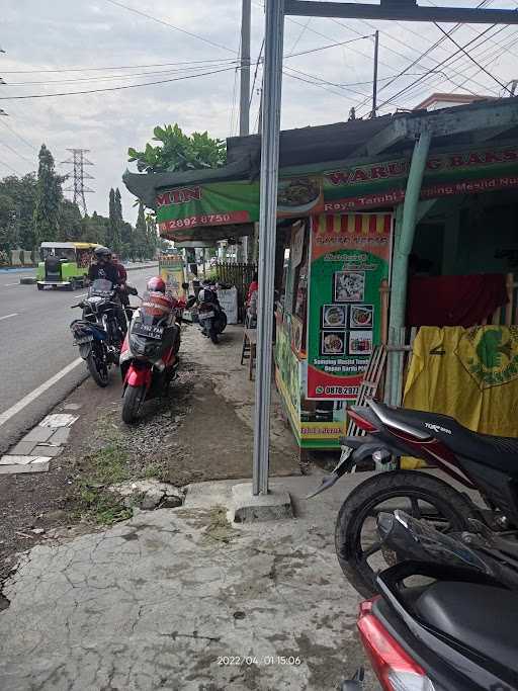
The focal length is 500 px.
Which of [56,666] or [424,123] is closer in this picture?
[56,666]

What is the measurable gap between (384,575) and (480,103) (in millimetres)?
2897

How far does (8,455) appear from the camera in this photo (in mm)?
4641

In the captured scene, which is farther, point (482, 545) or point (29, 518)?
point (29, 518)

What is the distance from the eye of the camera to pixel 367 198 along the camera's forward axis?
147 inches

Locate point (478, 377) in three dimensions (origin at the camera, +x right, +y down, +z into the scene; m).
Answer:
(1.73, 0.26, 3.94)

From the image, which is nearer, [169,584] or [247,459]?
[169,584]

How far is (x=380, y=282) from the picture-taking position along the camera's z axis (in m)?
4.15

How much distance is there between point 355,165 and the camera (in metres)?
3.71

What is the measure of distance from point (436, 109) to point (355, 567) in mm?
2823

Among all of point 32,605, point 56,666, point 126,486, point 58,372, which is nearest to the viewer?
point 56,666

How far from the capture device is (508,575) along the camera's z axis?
2047 millimetres

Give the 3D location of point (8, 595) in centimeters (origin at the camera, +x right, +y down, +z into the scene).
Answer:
(-138, 137, 273)

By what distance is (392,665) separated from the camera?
1237 mm

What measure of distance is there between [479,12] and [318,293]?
2212mm

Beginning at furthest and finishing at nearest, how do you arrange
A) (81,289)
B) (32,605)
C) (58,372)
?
(81,289)
(58,372)
(32,605)

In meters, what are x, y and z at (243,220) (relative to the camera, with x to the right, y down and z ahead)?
(-0.12, -0.96, 3.81)

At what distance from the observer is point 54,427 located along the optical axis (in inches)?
212

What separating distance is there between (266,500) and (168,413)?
97.2 inches

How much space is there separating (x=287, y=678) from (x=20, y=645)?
127 centimetres

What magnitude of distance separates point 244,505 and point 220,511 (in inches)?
9.4

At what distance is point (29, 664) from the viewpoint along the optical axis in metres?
2.24

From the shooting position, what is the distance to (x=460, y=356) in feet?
12.7
